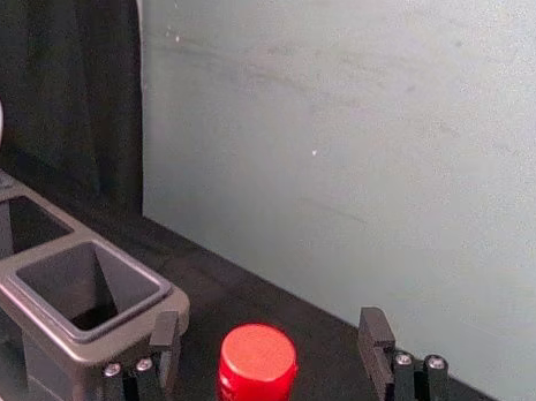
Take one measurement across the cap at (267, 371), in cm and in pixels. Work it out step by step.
Physical size ≈ 3.0 cm
Opposite edges: (218, 371), (296, 371)
Apparent size = 296 - 218 = 78 px
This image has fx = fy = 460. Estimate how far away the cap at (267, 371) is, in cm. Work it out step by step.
Depth = focal length · physical size / apparent size = 460 · 3.0 / 78 = 17.7 cm
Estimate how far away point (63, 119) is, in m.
0.944
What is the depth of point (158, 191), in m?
1.035
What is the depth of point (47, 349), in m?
0.188
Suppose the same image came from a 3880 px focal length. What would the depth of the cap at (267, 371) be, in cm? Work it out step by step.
Depth = focal length · physical size / apparent size = 3880 · 3.0 / 78 = 149.2 cm
